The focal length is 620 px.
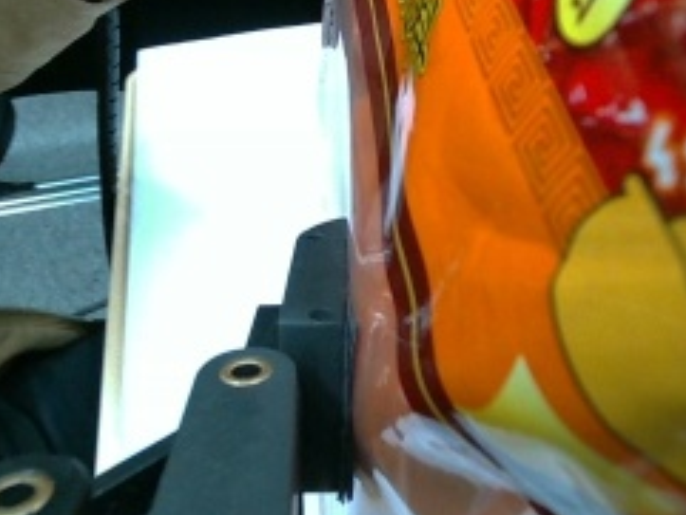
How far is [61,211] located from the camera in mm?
1349

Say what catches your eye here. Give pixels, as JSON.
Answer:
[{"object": "bag", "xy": [641, 237]}]

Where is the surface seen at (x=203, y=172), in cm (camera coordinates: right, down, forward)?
(-8.9, -5.5, 40.0)

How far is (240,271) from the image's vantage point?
34.3 cm

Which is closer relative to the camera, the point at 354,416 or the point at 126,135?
the point at 354,416

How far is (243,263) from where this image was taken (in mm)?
347

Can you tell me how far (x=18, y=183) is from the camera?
142.3 centimetres

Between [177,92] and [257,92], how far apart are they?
0.06 m

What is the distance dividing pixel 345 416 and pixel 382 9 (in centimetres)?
6.0

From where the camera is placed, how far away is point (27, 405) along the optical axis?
39.6 centimetres

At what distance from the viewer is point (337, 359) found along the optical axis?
94mm

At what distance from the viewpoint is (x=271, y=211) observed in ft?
1.22

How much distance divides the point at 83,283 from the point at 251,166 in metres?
0.94

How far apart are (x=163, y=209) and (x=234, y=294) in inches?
3.37

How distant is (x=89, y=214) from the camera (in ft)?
4.40

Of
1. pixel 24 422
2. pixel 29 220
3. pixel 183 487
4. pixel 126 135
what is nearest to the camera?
pixel 183 487

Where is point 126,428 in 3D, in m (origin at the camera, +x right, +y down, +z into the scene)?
(-0.098, 0.077, 0.288)

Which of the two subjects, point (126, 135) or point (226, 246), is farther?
point (126, 135)
